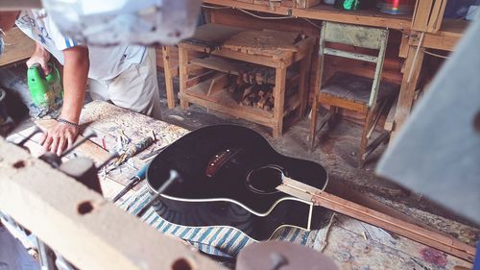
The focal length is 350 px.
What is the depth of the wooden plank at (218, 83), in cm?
390.8
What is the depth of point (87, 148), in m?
1.637
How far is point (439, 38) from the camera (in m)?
2.270
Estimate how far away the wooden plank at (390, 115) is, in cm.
262.1
